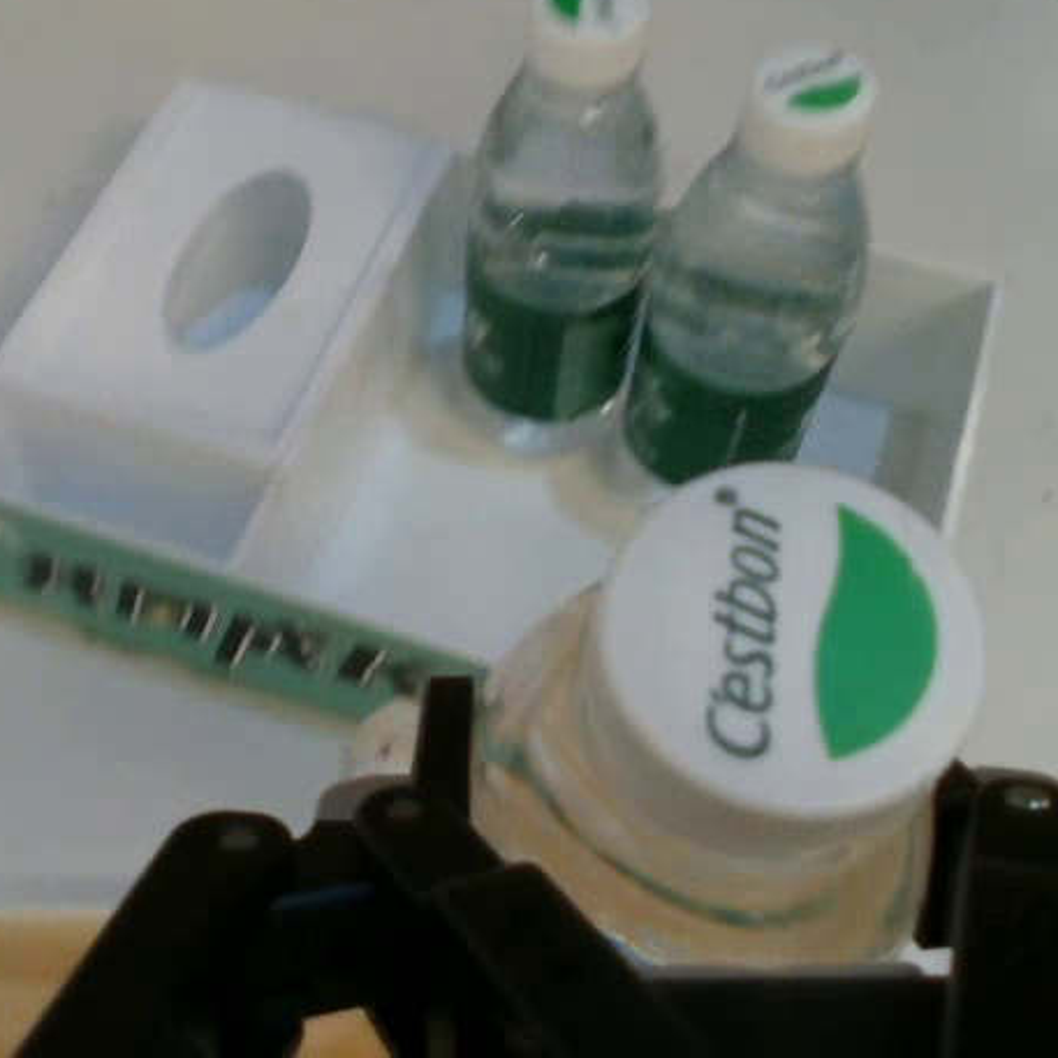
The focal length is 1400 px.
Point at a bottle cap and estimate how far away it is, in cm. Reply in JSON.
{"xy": [806, 109], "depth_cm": 35.2}
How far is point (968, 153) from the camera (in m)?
0.61
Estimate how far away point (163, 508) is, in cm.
47.7
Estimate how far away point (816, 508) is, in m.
0.14
